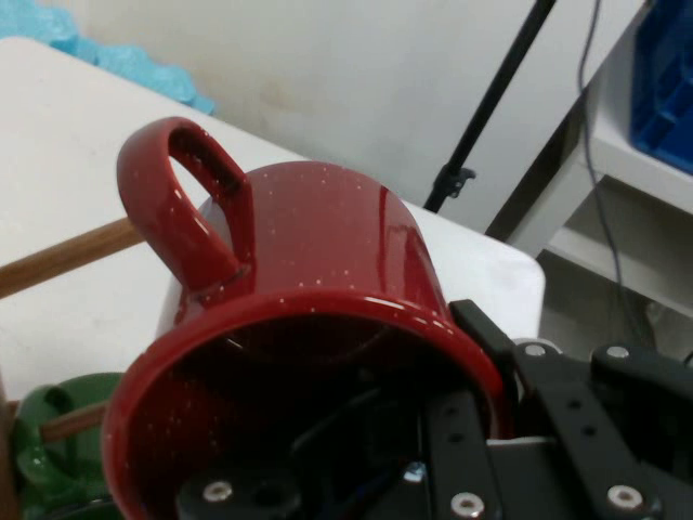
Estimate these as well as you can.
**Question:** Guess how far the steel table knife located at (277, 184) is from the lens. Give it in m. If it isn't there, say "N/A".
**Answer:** N/A

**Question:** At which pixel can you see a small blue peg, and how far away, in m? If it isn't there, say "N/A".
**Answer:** N/A

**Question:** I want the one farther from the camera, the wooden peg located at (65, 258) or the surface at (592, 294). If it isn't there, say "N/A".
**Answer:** surface at (592, 294)

